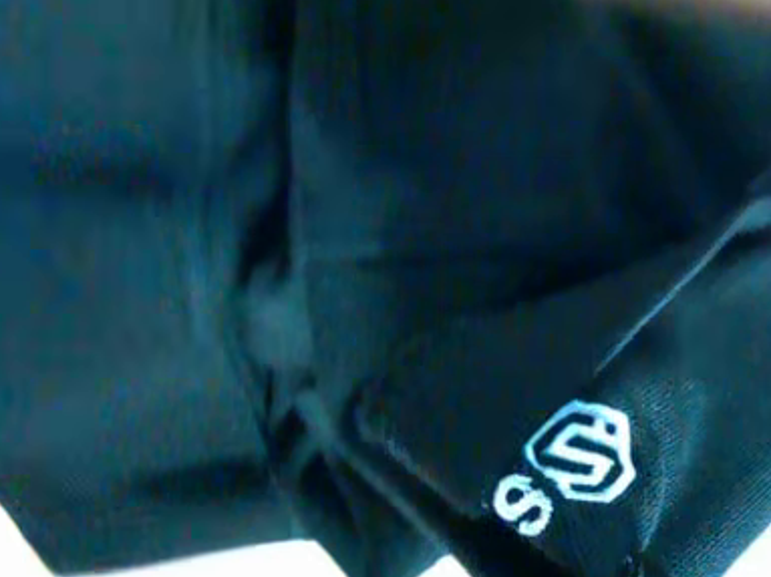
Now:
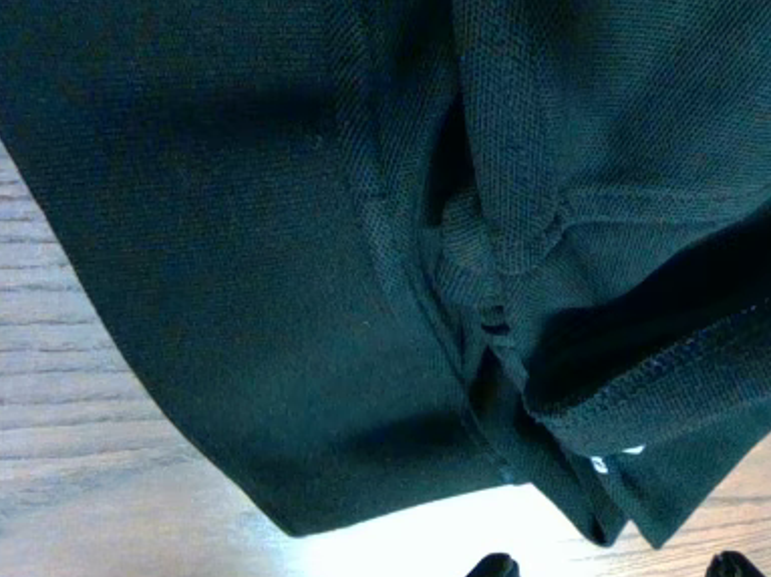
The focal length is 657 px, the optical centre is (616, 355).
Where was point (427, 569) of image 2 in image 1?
out of view
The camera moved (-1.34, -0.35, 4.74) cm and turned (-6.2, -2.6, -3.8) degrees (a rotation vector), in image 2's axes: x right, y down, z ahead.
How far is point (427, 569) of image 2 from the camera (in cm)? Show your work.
Same point in image 1: out of view, so can't triangulate
Depth by eye ≈ 23.8 cm
